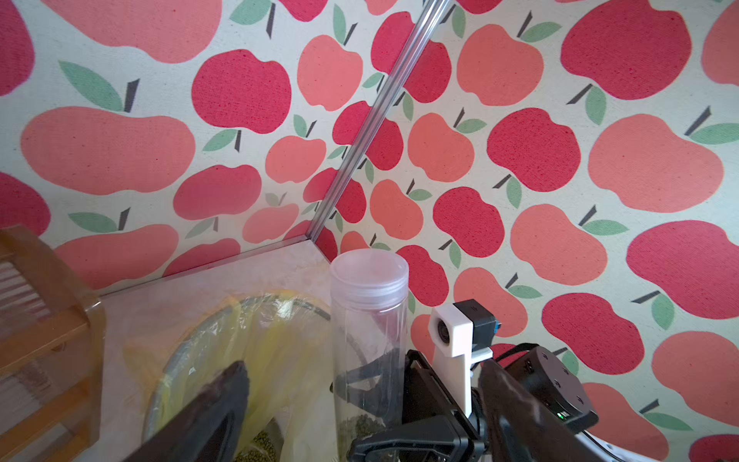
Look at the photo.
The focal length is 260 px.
<question>I'd like the distance from the camera to the surface at (149, 299). Give it in centimeters.</question>
<answer>50.9cm</answer>
<question>What is the depth value of the surface at (151, 28)? Give it in centimeters.</question>
<answer>31.6cm</answer>
<question>How far is the surface at (152, 418) from me, looking through this camera? Give it in centimeters.</question>
<answer>20.4cm</answer>
<question>From the camera's point of view, how much farther is the surface at (91, 277) than the surface at (89, 290)? Give it in centimeters.</question>
<answer>24.4cm</answer>
